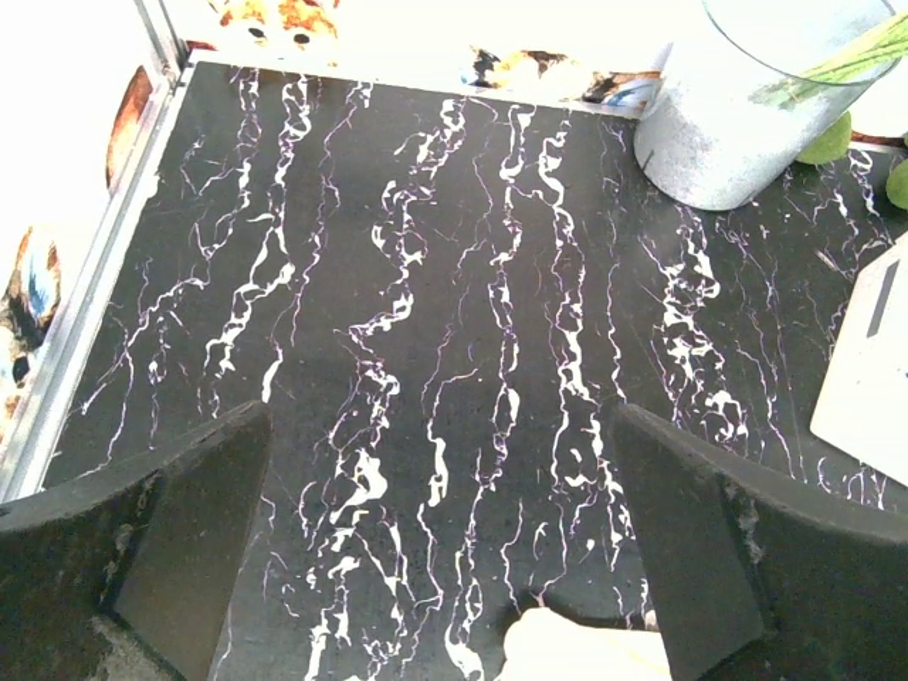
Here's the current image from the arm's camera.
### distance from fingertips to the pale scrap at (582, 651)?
29.5 cm

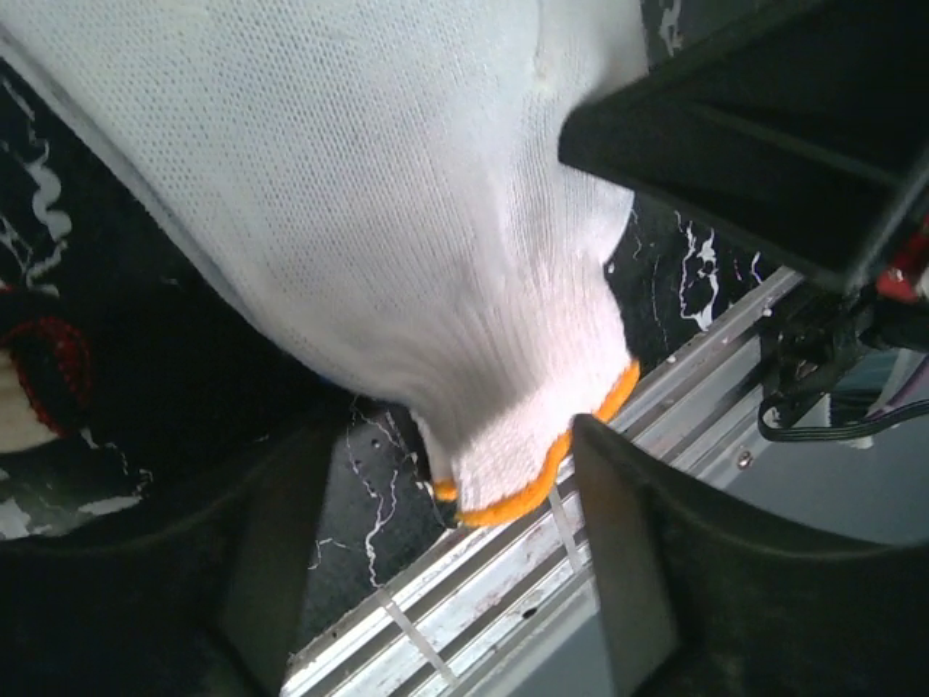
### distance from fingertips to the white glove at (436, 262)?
4.2 cm

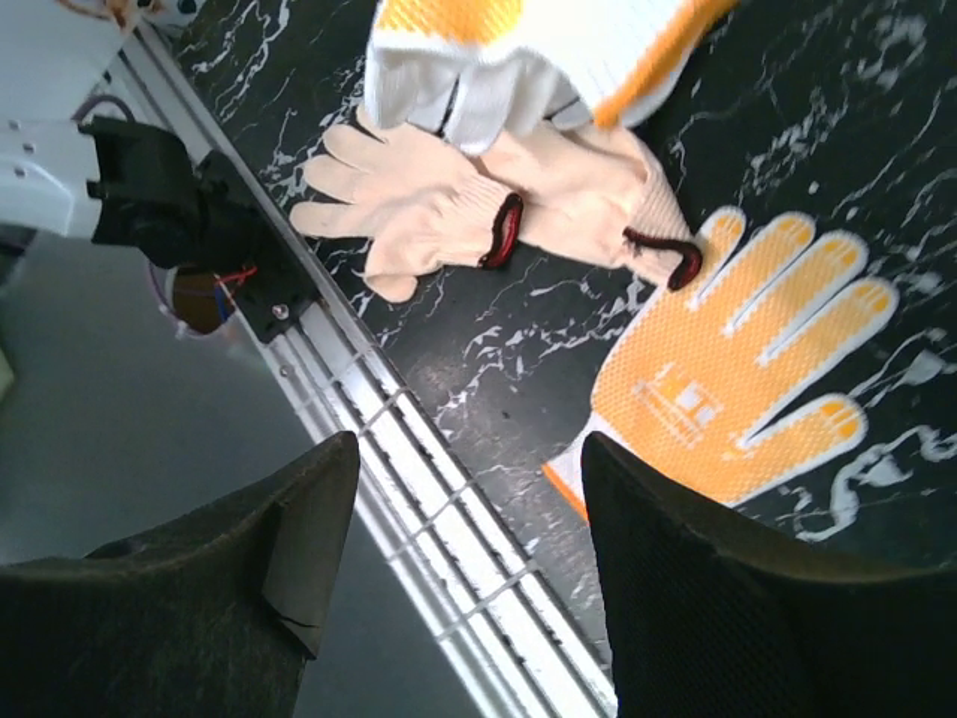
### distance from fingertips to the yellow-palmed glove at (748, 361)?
26.3 cm

